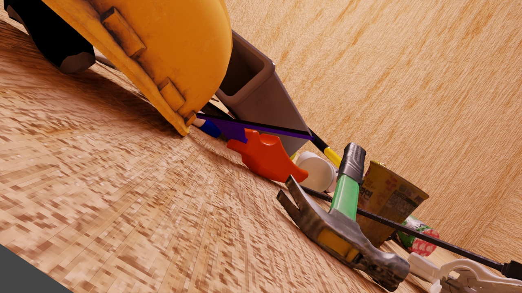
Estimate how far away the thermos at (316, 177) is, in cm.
76.1
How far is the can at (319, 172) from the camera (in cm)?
93.1
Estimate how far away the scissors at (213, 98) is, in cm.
58.3
